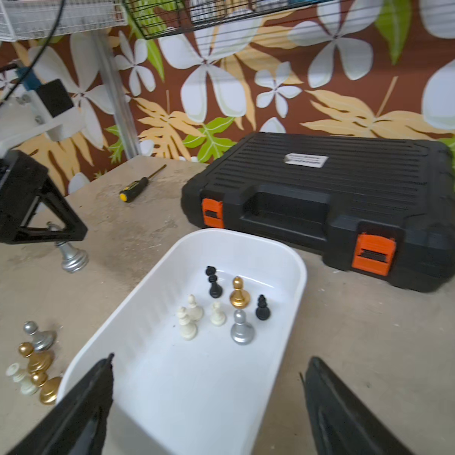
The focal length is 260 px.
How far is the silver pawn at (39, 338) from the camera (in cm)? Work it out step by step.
Actual span ~ 3.5 cm
Edge pixels: (24, 331), (51, 344)
Apparent span = sqrt((51 - 24)**2 + (344 - 331)**2) = 30 px
Depth = focal length * actual span / apparent span = 260 * 3.5 / 30 = 30.3 cm
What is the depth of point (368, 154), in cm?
41.5
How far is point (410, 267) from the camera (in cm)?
27.6
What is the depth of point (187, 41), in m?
0.581
